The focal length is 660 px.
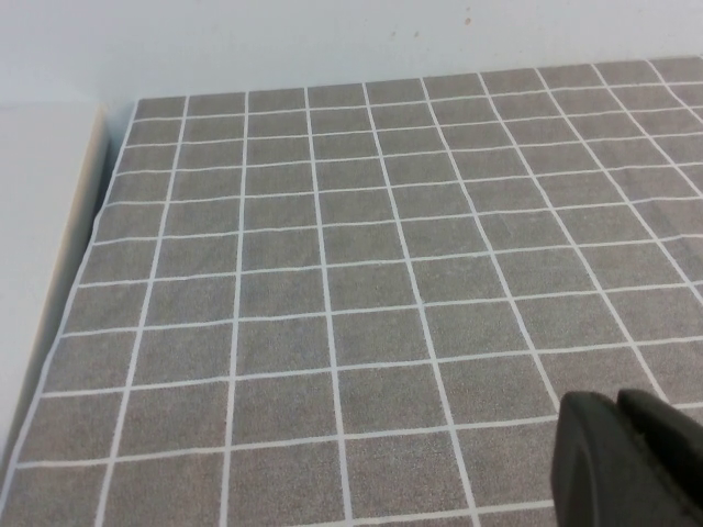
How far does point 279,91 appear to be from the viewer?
578 millimetres

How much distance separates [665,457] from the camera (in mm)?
88

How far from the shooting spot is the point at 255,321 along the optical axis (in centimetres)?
36.1

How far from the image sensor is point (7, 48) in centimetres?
53.4

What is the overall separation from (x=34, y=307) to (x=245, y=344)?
129mm

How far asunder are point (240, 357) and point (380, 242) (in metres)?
0.120

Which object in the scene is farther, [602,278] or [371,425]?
[602,278]

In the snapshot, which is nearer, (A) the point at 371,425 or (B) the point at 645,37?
(A) the point at 371,425

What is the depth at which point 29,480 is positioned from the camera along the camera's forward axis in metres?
0.290

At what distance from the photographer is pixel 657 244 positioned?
1.298 ft

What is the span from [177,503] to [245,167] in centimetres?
26.8

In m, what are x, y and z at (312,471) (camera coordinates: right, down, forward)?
(-0.018, 0.089, 0.288)

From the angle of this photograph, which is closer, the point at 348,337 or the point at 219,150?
the point at 348,337

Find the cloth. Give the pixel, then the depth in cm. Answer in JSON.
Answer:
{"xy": [328, 273], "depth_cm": 38.9}

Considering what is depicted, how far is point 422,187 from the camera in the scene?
1.488 ft

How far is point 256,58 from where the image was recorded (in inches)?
22.05

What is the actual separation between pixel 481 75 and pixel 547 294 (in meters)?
0.283

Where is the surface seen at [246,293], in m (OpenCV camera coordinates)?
(-0.061, 0.016, 0.378)
